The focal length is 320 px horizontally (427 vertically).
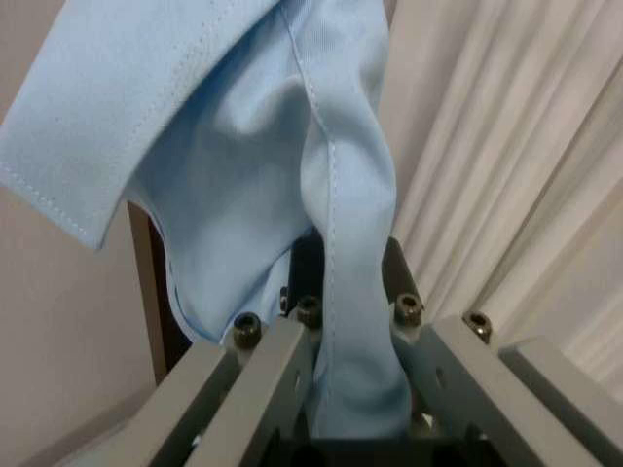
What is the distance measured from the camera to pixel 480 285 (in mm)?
526

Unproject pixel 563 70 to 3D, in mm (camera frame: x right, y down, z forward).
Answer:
(321, -157, 395)

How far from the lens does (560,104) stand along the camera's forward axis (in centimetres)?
40.7

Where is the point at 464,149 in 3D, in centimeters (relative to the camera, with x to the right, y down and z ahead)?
(23.5, -9.8, 47.5)

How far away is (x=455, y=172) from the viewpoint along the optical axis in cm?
49.2

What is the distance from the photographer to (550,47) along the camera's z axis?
39.2 cm

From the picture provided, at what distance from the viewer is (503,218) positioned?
480mm

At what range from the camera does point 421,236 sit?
21.66 inches

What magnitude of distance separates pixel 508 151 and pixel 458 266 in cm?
15.6

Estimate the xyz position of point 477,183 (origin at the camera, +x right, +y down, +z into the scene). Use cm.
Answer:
(25.6, -6.0, 47.8)

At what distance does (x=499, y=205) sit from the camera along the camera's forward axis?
18.71 inches

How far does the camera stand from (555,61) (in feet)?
1.295

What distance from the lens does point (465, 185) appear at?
0.488 m
